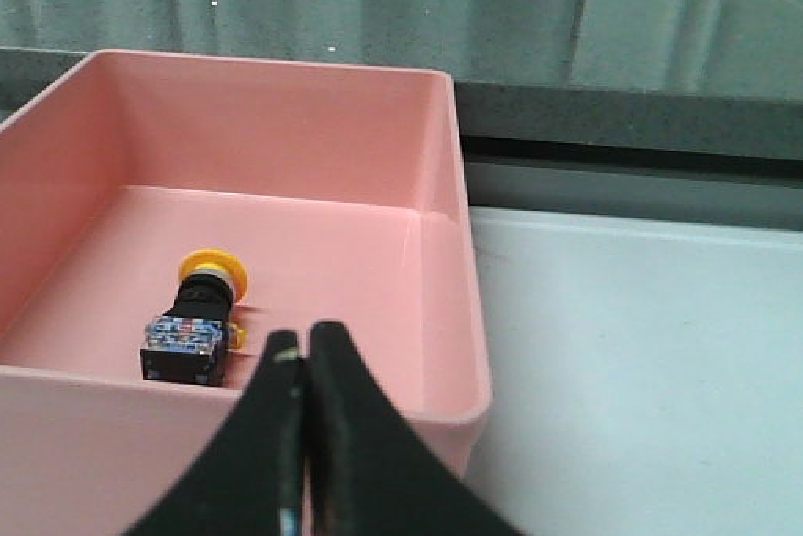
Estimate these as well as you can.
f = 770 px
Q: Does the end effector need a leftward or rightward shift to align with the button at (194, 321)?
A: left
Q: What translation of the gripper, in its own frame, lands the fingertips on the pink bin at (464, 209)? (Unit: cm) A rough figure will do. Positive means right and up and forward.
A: [+7, -6, +20]
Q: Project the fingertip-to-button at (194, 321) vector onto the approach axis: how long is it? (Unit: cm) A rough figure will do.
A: 21
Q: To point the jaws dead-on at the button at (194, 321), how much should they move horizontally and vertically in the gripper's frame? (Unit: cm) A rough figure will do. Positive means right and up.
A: [-5, -12]
